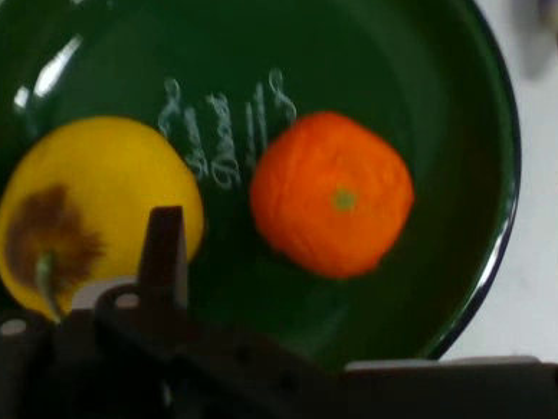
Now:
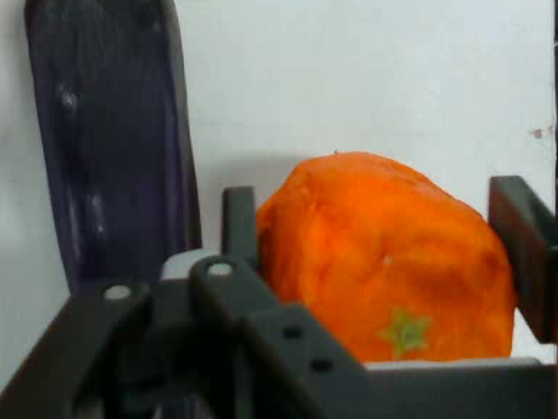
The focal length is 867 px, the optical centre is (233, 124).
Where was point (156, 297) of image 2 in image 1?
on the gripper
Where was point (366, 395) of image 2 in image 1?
on the gripper
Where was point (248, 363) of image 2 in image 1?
on the gripper
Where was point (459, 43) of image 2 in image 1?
out of view
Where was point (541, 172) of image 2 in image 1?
out of view
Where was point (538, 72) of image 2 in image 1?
out of view
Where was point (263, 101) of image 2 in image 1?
out of view
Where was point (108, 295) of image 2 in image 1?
on the gripper
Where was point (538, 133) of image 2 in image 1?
out of view
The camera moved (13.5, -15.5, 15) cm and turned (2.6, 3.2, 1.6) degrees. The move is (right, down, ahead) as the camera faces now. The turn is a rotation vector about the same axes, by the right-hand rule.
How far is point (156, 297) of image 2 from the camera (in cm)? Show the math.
Match in image 1: it moves with the camera, so can't triangulate
Depth ≈ 14.7 cm
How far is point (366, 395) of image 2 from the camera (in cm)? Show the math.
Match in image 1: it moves with the camera, so can't triangulate
Depth ≈ 10.0 cm
